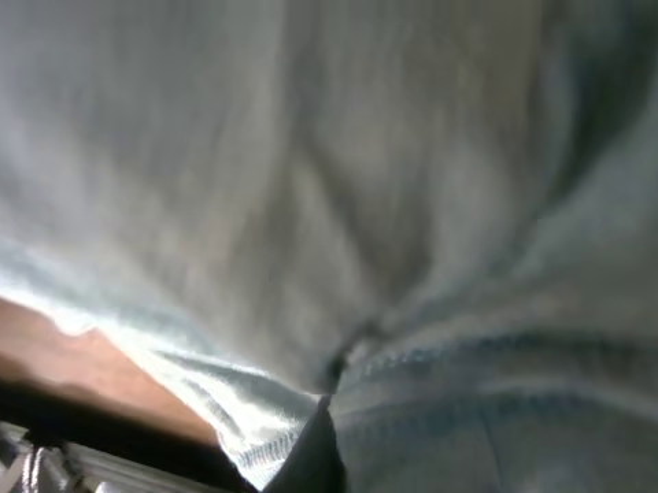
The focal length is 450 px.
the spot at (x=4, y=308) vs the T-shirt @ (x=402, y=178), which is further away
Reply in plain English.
The spot at (x=4, y=308) is further away.

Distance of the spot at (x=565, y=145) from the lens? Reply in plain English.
Estimated at 0.083 meters.

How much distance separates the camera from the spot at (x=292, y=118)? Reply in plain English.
Close to 0.097 meters.

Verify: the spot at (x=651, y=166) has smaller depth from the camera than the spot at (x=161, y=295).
yep

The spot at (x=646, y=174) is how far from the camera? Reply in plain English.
It's roughly 0.082 meters from the lens.

